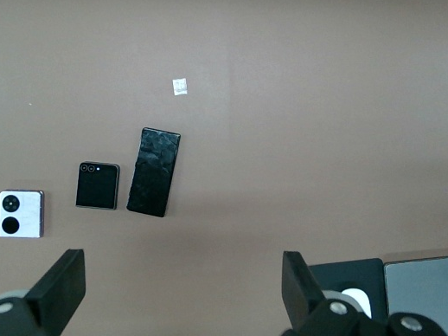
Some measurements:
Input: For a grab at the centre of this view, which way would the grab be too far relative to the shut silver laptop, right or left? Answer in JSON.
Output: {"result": "left"}
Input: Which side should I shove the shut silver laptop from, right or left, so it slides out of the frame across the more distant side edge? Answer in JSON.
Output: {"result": "right"}
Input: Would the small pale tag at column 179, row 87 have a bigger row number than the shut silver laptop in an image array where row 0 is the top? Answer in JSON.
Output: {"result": "no"}
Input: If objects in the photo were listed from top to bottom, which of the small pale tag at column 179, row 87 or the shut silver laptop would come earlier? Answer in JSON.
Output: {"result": "the small pale tag"}
